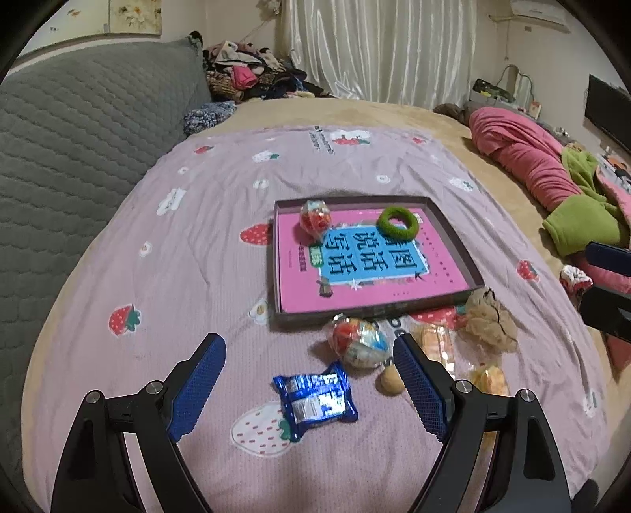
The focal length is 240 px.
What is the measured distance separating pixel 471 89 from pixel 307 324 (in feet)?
11.277

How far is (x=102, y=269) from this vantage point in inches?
13.06

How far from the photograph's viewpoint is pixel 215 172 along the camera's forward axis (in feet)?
1.774

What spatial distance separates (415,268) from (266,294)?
0.746 ft

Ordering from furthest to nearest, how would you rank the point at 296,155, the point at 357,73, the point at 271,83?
1. the point at 357,73
2. the point at 271,83
3. the point at 296,155

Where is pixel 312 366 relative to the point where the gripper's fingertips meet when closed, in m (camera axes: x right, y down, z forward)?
(0.001, 0.074, 0.135)

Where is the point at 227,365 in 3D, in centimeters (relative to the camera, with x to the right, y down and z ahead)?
(-9.8, 11.0, 25.6)

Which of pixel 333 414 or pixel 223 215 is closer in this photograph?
pixel 333 414

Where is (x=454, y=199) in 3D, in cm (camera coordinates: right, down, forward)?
(33.2, -16.6, 48.3)

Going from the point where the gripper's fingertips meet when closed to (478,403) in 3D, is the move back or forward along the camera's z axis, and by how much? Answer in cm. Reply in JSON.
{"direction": "back", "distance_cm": 7.1}

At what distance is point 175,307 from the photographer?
0.301m

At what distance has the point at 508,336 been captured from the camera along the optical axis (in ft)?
0.706

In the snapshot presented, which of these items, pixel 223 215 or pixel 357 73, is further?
pixel 357 73

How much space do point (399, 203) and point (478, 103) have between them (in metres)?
1.522

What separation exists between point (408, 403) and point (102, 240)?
623mm

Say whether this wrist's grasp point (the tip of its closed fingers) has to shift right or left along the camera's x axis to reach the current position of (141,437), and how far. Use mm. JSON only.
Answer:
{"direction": "left", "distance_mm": 49}

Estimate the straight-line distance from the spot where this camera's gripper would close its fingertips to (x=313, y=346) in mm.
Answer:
163

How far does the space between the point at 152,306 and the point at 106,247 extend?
0.756 feet

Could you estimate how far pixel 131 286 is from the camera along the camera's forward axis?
0.316 meters

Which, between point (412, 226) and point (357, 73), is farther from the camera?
point (357, 73)

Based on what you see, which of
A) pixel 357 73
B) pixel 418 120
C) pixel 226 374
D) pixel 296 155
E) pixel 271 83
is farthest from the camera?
pixel 357 73

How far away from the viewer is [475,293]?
273 mm

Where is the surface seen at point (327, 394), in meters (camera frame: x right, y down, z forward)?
(0.016, 0.123, 0.221)

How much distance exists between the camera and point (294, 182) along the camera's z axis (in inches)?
19.53

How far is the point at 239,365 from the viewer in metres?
0.258

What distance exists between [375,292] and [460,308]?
0.137m

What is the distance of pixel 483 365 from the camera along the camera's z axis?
0.223 meters
